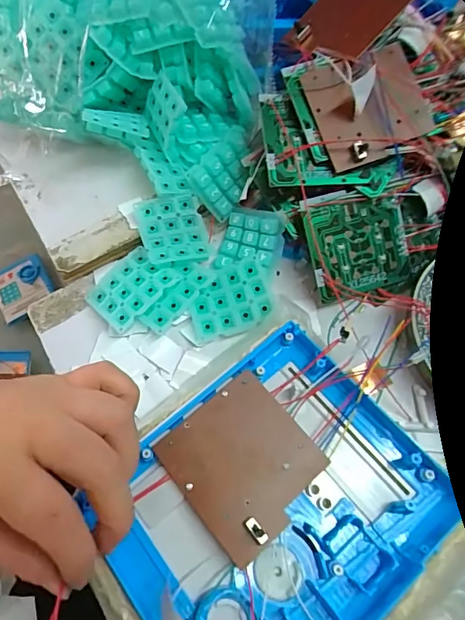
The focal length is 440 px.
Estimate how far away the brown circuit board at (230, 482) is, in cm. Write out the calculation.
Edge pixels: (190, 414), (285, 527)
Real size ≈ 8.1 cm
Size in pixels = √((285 − 190)² + (527 − 414)²) = 148 px
Depth = focal length × real size / size in pixels = 440 × 8.1 / 148 = 24.1 cm
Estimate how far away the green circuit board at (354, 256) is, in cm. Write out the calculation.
Edge pixels: (353, 196), (369, 294)
Real size ≈ 7.1 cm
Size in pixels = √((369 − 353)² + (294 − 196)²) = 99 px
Depth = focal length × real size / size in pixels = 440 × 7.1 / 99 = 31.6 cm
